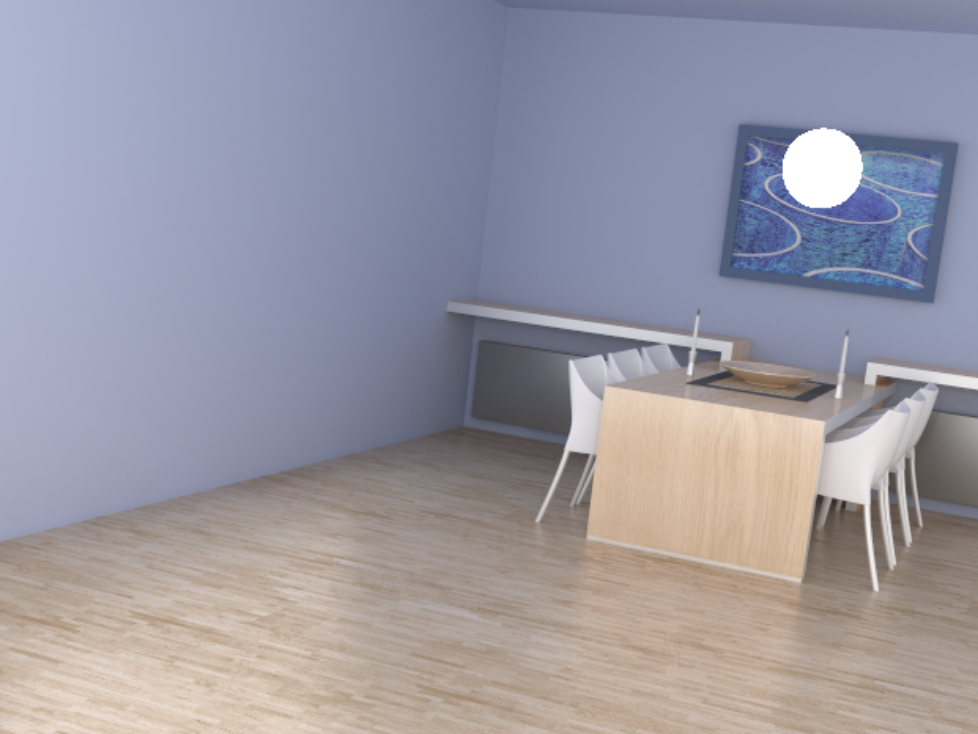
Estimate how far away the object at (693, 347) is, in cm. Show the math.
Edge pixels: (698, 310), (689, 378)
True size ≈ 35.2 cm
Size in pixels = √((698 − 689)² + (378 − 310)²) = 69 px
Focal length ≈ 1400 px
Distance from the camera = focal length × true size ÷ size in pixels = 1400 × 35.2 ÷ 69 = 714.2 cm
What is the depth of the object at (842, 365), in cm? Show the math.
Edge pixels: (848, 333), (837, 399)
True size ≈ 33.3 cm
Size in pixels = √((848 − 837)² + (399 − 333)²) = 67 px
Distance from the camera = focal length × true size ÷ size in pixels = 1400 × 33.3 ÷ 67 = 695.8 cm
